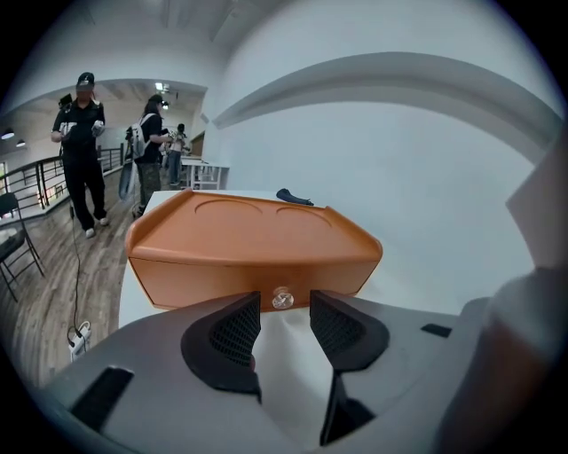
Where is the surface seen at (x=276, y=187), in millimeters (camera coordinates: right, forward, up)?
(-68, 992, 303)

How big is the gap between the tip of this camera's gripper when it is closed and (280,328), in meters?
0.05

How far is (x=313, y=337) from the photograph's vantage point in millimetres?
110

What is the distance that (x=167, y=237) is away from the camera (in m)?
0.09

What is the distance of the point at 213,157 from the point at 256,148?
4.754ft

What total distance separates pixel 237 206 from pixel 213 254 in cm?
7.2

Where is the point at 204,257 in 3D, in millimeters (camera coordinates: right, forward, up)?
(-56, 84, -21)

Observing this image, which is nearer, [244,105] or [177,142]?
[244,105]

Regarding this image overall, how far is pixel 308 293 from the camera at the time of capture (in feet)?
0.39

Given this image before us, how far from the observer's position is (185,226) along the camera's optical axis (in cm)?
10.3

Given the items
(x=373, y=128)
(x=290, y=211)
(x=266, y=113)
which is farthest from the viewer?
(x=266, y=113)

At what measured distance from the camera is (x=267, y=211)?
0.15 meters

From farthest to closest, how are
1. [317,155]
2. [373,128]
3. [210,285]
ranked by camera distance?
[317,155]
[373,128]
[210,285]

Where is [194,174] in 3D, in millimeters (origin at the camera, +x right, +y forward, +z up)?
(-1131, 1425, 665)

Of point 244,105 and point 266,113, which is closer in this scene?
point 266,113

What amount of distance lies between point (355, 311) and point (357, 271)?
0.07 meters

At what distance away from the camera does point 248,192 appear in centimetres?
54.5

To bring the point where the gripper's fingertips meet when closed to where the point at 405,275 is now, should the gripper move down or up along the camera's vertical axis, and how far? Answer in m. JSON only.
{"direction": "down", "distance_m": 0.060}

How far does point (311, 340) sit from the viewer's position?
4.23 inches

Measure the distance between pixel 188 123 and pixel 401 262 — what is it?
7.59 meters

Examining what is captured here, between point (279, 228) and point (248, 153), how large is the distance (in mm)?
1405

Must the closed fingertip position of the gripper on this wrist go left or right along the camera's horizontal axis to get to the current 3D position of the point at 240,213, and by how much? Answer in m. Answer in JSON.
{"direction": "left", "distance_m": 0.055}

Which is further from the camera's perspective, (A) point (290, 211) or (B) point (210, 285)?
(A) point (290, 211)

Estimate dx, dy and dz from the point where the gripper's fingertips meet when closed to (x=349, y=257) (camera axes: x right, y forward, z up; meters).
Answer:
(0.051, 0.005, 0.025)

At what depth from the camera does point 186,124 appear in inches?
165.10

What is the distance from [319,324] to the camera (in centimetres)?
8.2

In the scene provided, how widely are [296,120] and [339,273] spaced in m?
0.99
